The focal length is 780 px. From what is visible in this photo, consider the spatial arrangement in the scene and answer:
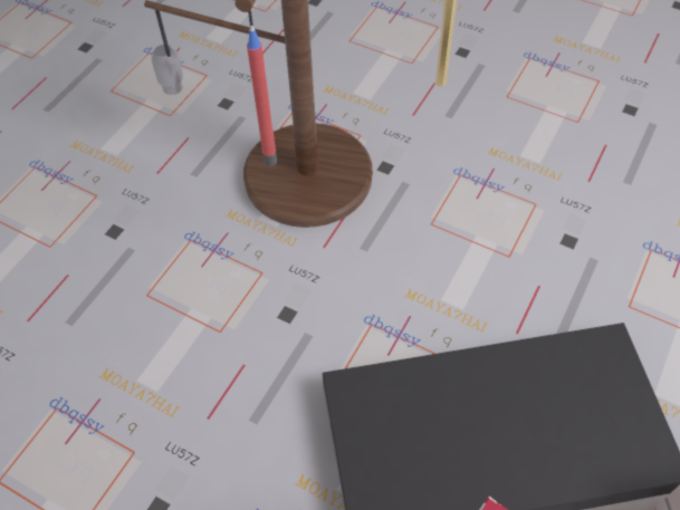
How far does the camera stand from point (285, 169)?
681 millimetres

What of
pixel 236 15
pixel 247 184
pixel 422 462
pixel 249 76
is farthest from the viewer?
pixel 236 15

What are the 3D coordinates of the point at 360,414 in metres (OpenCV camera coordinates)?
(0.014, 0.111, 0.541)

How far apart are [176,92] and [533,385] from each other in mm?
363

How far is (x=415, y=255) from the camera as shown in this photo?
2.115 feet

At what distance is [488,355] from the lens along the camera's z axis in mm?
565

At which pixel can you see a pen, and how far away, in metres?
(261, 97), 0.492 metres

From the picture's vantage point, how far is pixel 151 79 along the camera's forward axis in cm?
76.7

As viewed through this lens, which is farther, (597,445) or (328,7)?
(328,7)

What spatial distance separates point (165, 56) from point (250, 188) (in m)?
0.130

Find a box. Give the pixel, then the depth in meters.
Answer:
(503, 429), 0.534 meters

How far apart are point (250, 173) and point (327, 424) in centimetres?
23.6

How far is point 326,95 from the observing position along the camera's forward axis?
751 mm

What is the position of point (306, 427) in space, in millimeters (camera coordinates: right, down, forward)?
(-24, 125, 562)

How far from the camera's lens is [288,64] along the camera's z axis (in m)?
0.575

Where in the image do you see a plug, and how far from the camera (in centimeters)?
(168, 69), 61.2 centimeters

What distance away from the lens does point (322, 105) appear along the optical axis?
0.743 meters

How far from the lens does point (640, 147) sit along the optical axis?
706 millimetres

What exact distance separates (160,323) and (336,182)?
0.624ft
